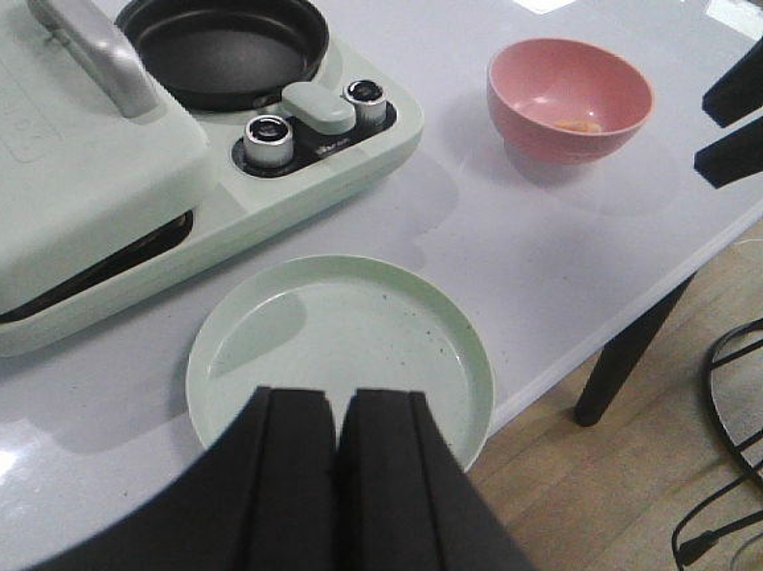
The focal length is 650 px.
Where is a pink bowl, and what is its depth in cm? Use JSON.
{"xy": [567, 99], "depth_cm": 58.0}
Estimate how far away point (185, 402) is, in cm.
39.3
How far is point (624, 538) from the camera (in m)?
1.161
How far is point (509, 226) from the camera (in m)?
0.508
